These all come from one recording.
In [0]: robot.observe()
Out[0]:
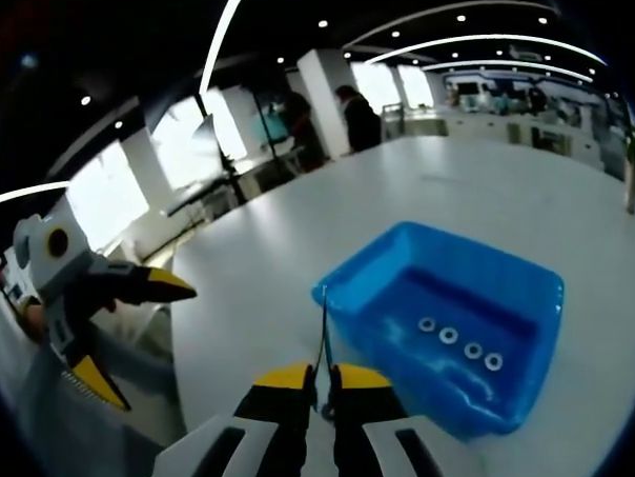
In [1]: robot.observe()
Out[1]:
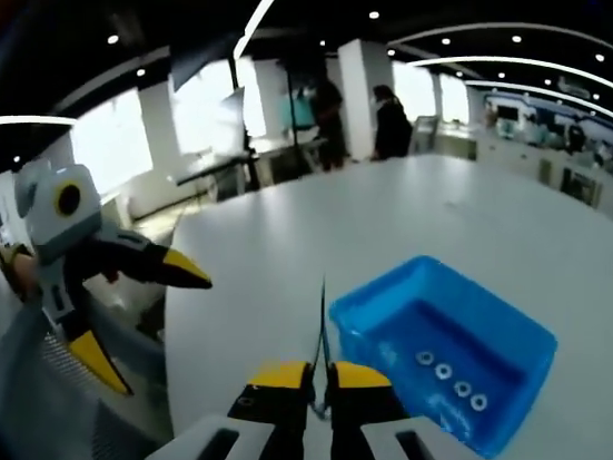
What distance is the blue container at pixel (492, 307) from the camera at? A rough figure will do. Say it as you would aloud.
Fifteen centimetres.
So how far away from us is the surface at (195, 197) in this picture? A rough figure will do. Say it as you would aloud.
Three hundred seventy-five centimetres.
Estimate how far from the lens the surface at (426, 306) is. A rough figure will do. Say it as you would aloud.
Twenty-one centimetres.
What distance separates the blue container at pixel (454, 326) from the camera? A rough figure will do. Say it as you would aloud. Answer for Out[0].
Fifteen centimetres.
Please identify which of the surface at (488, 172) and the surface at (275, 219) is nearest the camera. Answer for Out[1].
The surface at (275, 219).
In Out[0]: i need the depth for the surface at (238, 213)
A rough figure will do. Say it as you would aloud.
Sixty-six centimetres.
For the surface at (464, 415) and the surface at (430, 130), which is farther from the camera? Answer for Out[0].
The surface at (430, 130).
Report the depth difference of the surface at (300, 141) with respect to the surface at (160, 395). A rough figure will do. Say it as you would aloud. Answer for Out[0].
Two hundred sixteen centimetres.
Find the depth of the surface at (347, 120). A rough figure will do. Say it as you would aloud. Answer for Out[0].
One hundred sixty-seven centimetres.
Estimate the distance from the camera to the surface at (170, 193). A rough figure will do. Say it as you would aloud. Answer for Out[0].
Three hundred twenty-nine centimetres.
